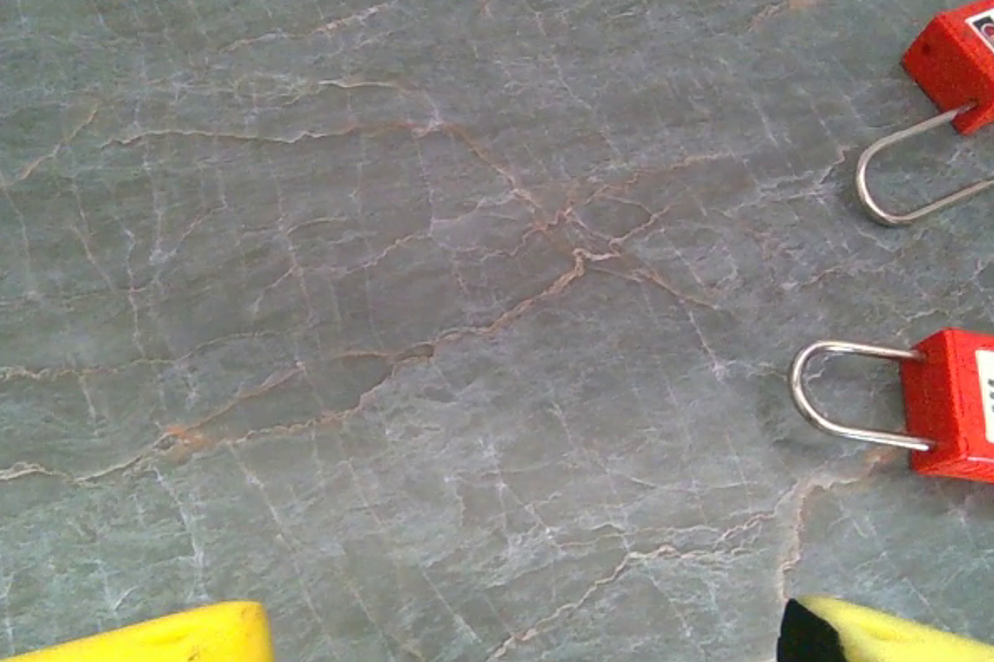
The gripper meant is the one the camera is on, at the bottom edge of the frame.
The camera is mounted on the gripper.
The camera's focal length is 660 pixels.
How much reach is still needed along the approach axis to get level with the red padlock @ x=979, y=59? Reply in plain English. Around 18.2 centimetres to go.
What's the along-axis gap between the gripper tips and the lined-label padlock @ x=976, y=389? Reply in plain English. Around 9.3 centimetres to go.
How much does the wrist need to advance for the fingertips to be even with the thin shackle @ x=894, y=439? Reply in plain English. Something like 9.4 centimetres.
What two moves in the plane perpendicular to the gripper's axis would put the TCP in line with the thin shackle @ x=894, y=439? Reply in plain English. Go 10.7 centimetres to the right and 2.1 centimetres down.
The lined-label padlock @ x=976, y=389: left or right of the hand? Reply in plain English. It's right for the lined-label padlock @ x=976, y=389.
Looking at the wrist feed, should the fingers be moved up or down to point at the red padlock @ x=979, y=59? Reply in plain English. Camera frame says up.
